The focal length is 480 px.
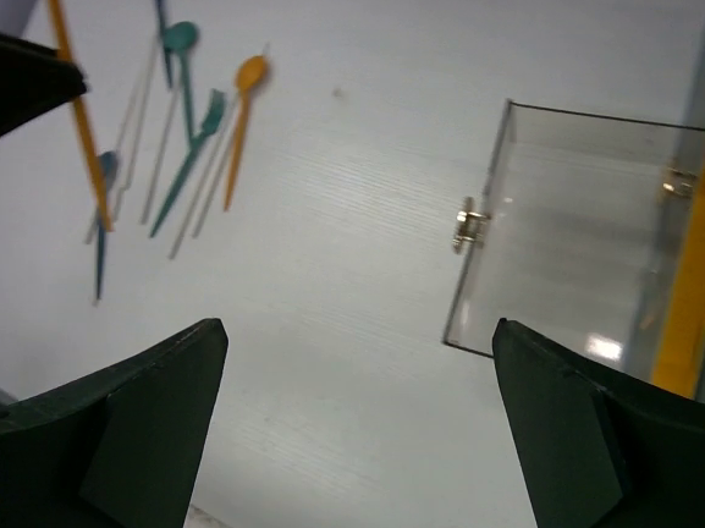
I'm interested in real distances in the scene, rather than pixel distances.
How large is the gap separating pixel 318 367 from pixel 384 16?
363 mm

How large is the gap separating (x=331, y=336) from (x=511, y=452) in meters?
0.185

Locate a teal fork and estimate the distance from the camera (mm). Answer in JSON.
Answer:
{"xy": [198, 148], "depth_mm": 535}

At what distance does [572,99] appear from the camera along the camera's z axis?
427mm

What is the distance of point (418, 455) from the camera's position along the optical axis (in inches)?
16.39

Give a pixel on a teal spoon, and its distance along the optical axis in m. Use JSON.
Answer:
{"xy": [180, 43], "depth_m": 0.561}

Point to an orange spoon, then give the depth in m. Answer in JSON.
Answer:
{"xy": [246, 99], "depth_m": 0.525}

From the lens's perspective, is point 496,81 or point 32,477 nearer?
point 32,477

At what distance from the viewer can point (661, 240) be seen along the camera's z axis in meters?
0.386

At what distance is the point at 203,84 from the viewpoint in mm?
548

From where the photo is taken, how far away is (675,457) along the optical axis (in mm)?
62

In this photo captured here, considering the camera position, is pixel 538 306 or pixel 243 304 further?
pixel 243 304

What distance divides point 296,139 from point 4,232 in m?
0.401

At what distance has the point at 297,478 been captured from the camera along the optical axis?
0.443 metres

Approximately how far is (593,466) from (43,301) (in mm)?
629

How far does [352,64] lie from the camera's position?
0.498m

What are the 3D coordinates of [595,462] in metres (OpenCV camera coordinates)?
(0.042, 0.035, 0.083)

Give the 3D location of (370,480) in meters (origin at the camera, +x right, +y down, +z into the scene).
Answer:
(0.016, 0.192, 0.424)

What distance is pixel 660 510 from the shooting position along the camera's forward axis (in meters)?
0.066

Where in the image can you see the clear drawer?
[593, 234]

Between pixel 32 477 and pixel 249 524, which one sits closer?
pixel 32 477
